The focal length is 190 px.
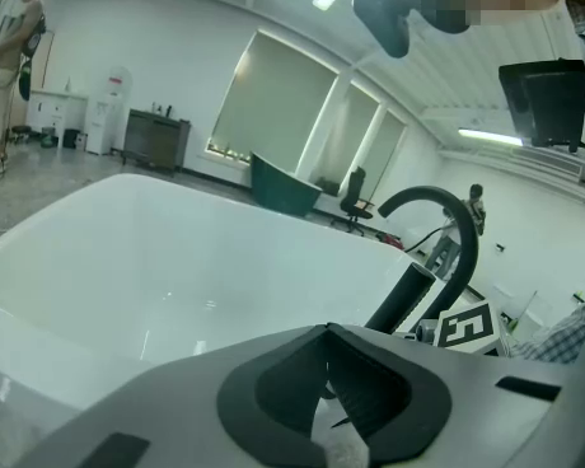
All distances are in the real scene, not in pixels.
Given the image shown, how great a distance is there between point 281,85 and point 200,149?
167.7cm

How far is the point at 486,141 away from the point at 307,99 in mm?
3633

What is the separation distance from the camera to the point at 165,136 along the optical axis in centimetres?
220.3

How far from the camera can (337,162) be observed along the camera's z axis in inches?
135.14

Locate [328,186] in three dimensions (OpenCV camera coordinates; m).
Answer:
(0.687, -0.924, 3.575)

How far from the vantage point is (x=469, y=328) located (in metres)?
0.12

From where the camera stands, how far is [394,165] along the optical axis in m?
3.63

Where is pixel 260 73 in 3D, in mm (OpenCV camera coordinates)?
(-601, -2562, 2537)

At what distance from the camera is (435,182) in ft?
12.78

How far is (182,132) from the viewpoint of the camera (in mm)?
2337

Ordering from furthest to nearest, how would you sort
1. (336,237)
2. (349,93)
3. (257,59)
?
(349,93) > (257,59) > (336,237)

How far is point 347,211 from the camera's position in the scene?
331.8cm

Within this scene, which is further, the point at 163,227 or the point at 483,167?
the point at 483,167

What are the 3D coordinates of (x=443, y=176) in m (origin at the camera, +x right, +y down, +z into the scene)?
(3.640, -1.419, 3.703)

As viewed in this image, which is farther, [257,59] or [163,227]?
[257,59]

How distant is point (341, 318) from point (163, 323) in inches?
34.18

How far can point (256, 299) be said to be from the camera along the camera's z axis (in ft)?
2.75

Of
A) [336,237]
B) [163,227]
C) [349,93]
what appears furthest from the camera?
[349,93]

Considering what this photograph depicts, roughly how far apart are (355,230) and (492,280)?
2.92 meters

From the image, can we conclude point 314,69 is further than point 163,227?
Yes

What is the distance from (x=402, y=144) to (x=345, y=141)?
4.519 ft

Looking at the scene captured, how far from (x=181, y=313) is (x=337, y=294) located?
746mm

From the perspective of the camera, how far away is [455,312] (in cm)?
14.8
